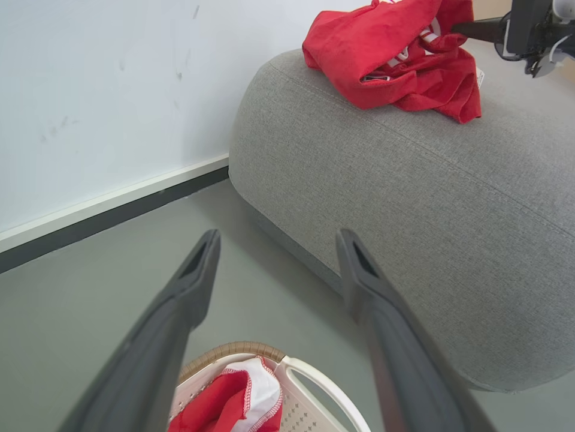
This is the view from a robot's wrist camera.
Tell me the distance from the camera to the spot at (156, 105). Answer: 0.449 meters.
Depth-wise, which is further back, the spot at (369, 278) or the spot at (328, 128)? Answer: The spot at (328, 128).
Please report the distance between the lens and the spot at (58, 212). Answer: 0.417 meters.
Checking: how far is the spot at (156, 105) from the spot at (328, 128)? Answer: 0.280 meters.
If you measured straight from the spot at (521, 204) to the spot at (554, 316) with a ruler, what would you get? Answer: 0.114 meters.
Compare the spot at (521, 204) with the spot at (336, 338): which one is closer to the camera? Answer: The spot at (521, 204).
